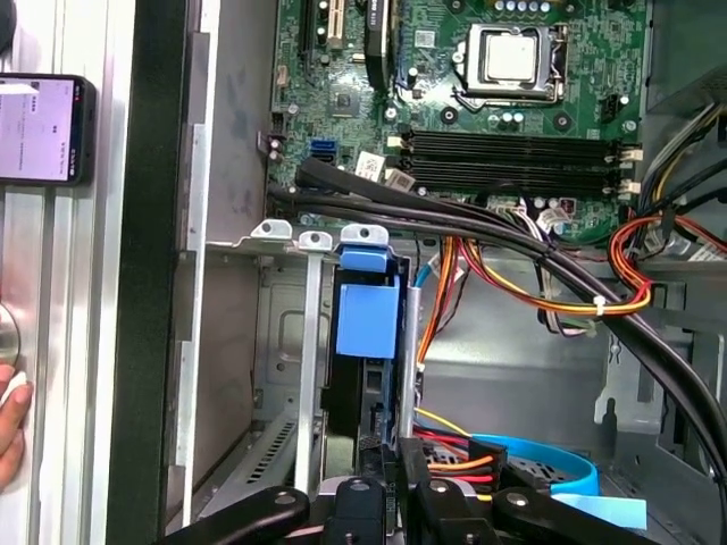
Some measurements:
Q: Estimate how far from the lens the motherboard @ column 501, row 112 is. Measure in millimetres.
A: 298 mm
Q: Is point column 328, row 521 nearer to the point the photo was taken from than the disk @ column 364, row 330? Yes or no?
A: Yes
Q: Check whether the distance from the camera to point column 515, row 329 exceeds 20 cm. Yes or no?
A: Yes
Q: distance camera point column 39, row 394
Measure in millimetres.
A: 338 mm
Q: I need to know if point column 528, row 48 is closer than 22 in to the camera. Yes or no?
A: Yes
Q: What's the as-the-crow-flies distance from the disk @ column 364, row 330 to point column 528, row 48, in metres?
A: 0.240 m
